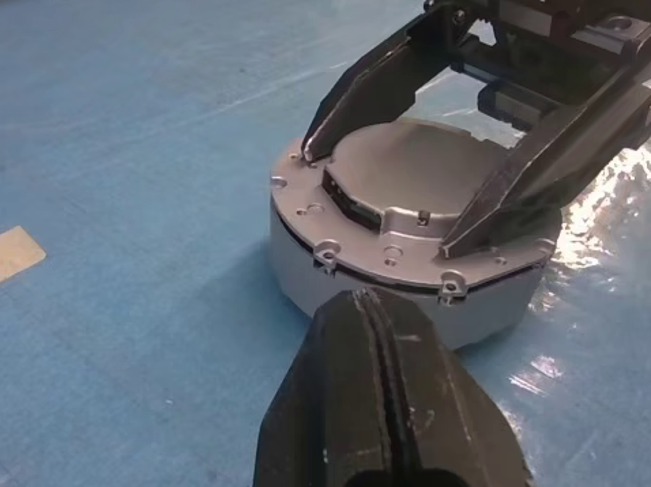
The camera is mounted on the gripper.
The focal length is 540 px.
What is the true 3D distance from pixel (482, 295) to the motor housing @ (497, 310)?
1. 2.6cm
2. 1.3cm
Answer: 2
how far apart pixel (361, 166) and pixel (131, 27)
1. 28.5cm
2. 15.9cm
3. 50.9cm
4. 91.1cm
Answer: 1
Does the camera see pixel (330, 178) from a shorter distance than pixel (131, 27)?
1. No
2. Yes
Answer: 2
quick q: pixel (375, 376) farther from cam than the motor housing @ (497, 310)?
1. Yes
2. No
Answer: 2
